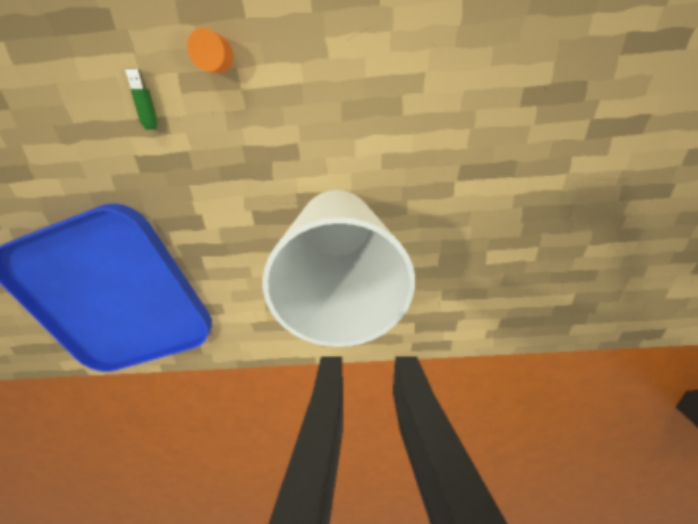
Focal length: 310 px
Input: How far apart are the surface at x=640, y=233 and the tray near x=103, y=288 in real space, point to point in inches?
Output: 19.7 in
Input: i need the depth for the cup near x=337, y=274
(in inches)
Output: 10.5 in
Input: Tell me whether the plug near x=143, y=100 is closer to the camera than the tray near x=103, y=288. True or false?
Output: true
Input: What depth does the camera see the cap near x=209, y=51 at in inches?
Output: 7.7 in
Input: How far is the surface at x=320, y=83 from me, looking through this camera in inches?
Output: 8.9 in
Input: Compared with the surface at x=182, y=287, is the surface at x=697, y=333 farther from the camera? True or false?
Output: true
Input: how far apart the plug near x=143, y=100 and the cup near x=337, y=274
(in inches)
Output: 7.5 in
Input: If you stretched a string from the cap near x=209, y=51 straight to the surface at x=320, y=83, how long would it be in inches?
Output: 2.9 in
